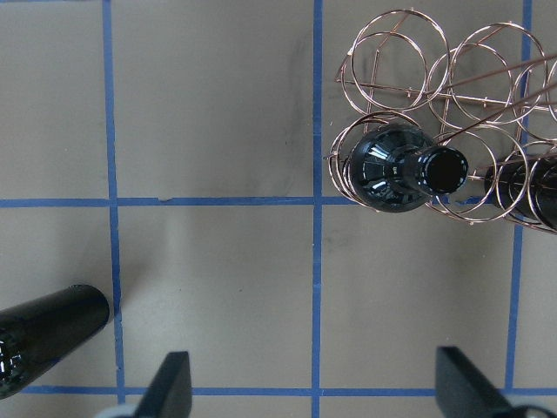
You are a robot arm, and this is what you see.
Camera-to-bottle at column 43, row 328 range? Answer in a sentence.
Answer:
It's about 37.0 cm away.
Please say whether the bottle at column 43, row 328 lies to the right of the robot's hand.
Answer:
nope
